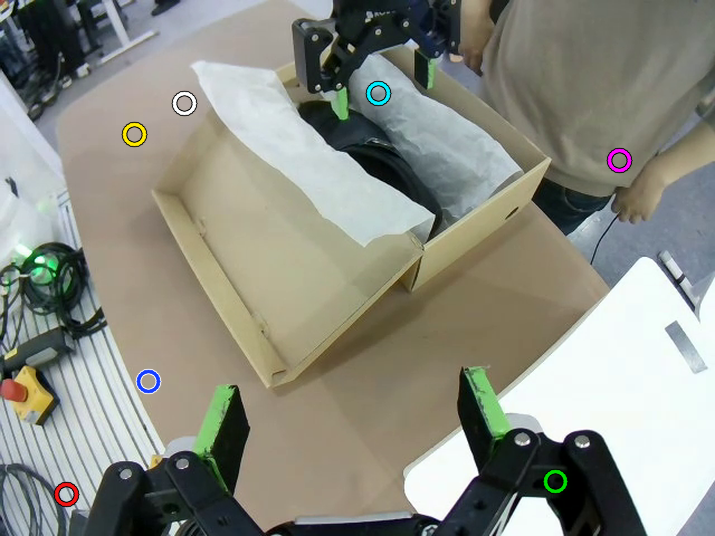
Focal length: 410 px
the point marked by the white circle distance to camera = 706 millimetres
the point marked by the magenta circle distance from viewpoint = 507 millimetres
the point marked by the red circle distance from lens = 520 millimetres
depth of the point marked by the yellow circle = 688 millimetres
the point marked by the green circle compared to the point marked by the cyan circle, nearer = the point marked by the green circle
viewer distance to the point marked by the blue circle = 483 millimetres
